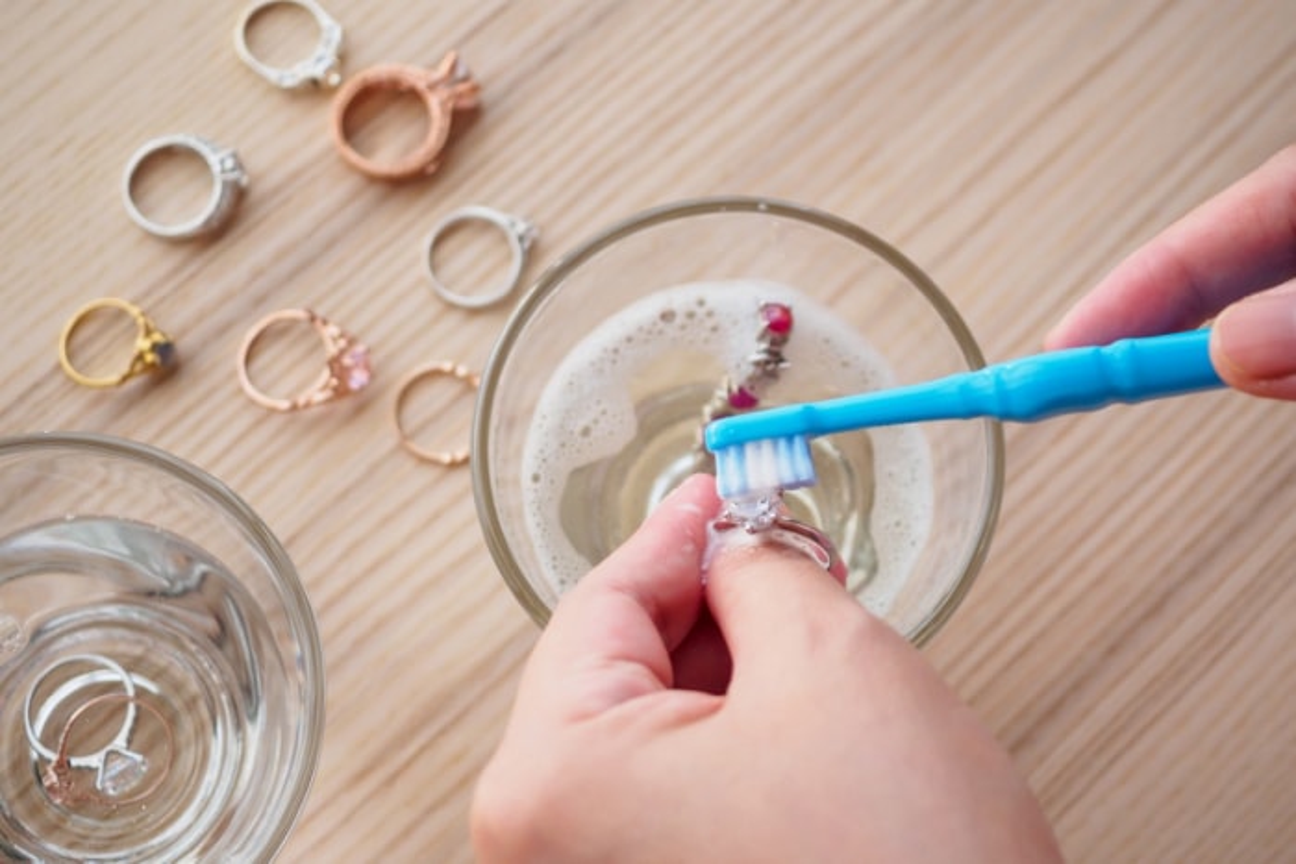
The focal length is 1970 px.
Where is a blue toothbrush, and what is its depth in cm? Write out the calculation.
Position in the image: (958, 396)
Opposite edges: (713, 452), (1209, 352)
Apparent size = √((1209 − 713)² + (452 − 352)²) = 506 px
Physical size ≈ 7.9 cm
Distance from the camera = focal length × physical size ÷ apparent size = 1970 × 7.9 ÷ 506 = 30.8 cm
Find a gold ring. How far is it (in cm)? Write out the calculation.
Position in the image: (336, 367)
Opposite edges: (239, 361), (369, 365)
Apparent size = √((369 − 239)² + (365 − 361)²) = 130 px
Physical size ≈ 2.6 cm
Distance from the camera = focal length × physical size ÷ apparent size = 1970 × 2.6 ÷ 130 = 39.4 cm
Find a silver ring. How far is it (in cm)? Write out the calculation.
Position in the image: (789, 537)
Opposite edges: (717, 518), (839, 557)
Apparent size = √((839 − 717)² + (557 − 518)²) = 128 px
Physical size ≈ 2.2 cm
Distance from the camera = focal length × physical size ÷ apparent size = 1970 × 2.2 ÷ 128 = 33.9 cm
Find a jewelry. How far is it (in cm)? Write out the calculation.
Position in the image: (434, 97)
Opposite edges: (339, 152), (471, 76)
Apparent size = √((471 − 339)² + (152 − 76)²) = 152 px
Physical size ≈ 3.1 cm
Distance from the camera = focal length × physical size ÷ apparent size = 1970 × 3.1 ÷ 152 = 40.2 cm
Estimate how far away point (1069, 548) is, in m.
0.402
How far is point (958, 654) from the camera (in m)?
0.397
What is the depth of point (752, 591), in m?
0.324
